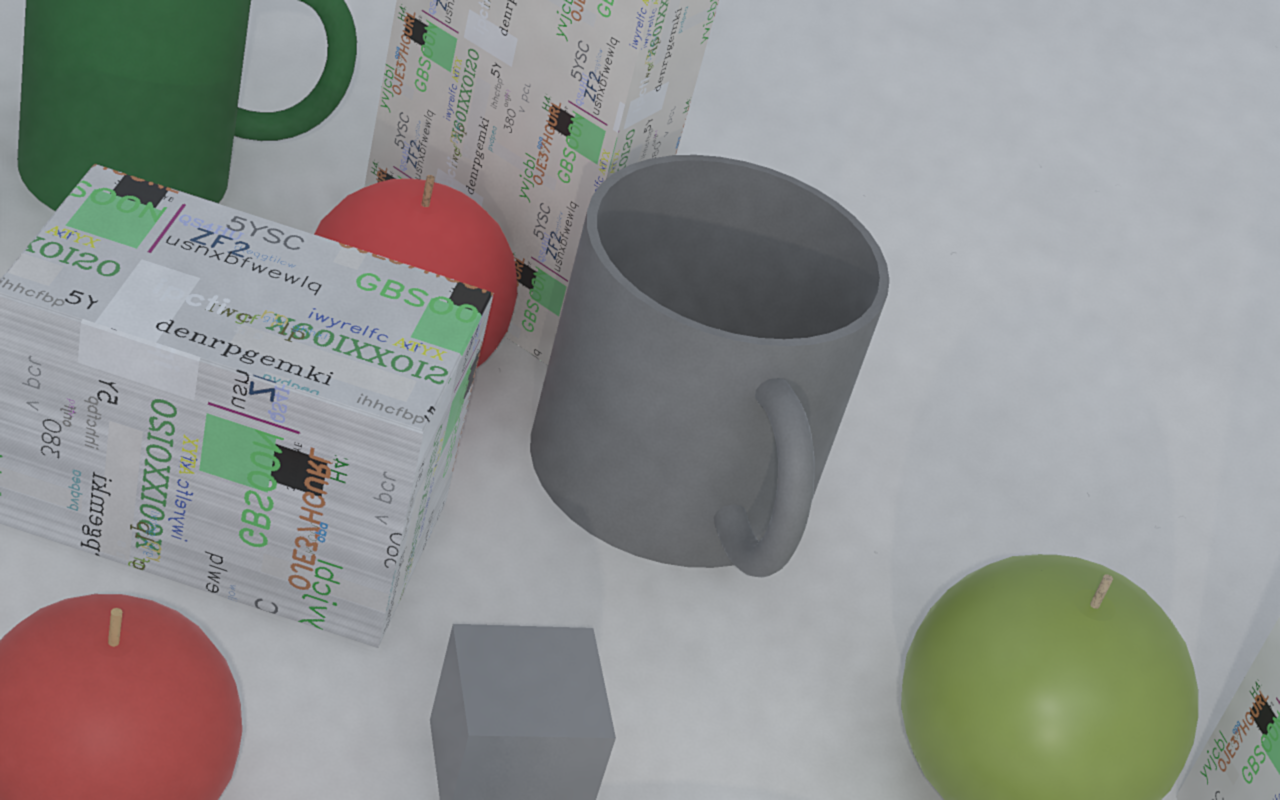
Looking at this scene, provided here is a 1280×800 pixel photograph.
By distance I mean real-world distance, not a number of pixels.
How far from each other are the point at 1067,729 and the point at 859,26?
0.451 metres

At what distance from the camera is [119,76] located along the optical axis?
0.694 m

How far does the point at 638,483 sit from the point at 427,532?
0.063 meters

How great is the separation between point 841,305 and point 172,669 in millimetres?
253

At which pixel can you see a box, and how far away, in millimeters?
(232, 401), 574 millimeters

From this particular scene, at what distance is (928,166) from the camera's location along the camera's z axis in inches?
34.40

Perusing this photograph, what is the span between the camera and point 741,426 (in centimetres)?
63.4

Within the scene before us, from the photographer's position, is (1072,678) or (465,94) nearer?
(1072,678)

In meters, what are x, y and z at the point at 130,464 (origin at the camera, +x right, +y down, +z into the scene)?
(-0.136, 0.017, 0.595)

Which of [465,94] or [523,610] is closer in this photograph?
[523,610]

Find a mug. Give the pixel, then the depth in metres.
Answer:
[692,396], 0.628 metres

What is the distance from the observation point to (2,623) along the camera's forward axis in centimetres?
59.4

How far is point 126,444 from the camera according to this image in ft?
1.939

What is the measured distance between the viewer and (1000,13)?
98.5 cm

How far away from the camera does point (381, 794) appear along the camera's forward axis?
0.578 metres

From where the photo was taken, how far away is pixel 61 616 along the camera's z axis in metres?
0.525

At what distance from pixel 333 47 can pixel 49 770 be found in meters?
0.306

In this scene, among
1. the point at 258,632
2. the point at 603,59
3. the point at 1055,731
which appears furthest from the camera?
the point at 603,59

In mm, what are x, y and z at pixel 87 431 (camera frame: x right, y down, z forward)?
(-146, 8, 592)
